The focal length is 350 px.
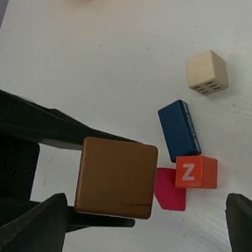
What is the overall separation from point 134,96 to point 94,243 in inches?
7.18

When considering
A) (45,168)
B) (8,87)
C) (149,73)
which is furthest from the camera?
(8,87)

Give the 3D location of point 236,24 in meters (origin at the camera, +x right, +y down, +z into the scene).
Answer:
(0.108, -0.099, 0.335)

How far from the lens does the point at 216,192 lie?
0.316 metres

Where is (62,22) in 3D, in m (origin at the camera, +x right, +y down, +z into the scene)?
(-0.093, -0.154, 0.534)

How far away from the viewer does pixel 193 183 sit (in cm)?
30.3

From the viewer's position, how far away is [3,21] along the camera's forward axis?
666 mm

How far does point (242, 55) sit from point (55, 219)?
0.259m

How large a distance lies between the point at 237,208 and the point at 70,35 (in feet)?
1.441

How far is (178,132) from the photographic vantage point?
0.341 meters

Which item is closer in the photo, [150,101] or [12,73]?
[150,101]

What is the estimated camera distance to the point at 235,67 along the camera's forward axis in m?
0.327

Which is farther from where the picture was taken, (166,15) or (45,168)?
(45,168)

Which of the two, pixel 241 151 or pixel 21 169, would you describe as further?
pixel 241 151

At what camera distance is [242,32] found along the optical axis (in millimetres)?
330

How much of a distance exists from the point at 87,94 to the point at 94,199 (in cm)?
33.7

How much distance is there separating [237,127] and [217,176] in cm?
5.0

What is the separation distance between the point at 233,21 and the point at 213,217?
0.191 metres

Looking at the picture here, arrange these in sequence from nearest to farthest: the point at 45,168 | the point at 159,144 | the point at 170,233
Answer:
1. the point at 170,233
2. the point at 159,144
3. the point at 45,168

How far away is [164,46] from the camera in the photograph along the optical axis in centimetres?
39.0

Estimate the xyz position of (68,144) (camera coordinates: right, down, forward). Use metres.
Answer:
(-0.027, 0.009, 0.168)

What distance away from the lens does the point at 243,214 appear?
0.383ft

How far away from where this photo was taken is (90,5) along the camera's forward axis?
49.5 centimetres
